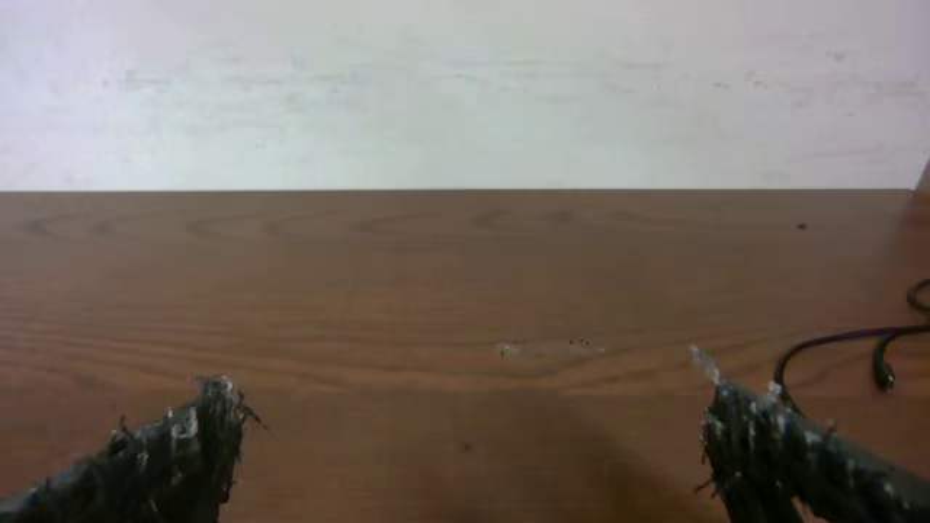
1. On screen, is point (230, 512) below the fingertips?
Yes.
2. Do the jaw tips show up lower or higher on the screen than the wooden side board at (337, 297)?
The jaw tips are lower in the frame.
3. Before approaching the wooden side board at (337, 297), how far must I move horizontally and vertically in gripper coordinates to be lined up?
The in-plane displacement from the gripper axis to the wooden side board at (337, 297) amounts to 11.1 cm left and 13.3 cm down.
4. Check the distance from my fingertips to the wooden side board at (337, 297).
The fingertips are 34.2 cm from the wooden side board at (337, 297).
